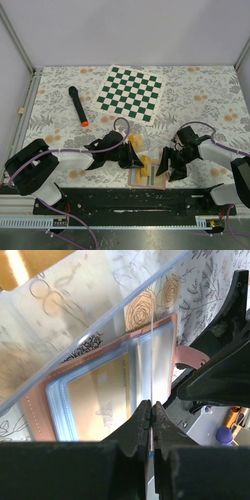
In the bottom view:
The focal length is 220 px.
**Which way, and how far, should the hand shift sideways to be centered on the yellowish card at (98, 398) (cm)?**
left: 4.0

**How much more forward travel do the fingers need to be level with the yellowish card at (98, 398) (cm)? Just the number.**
1.5

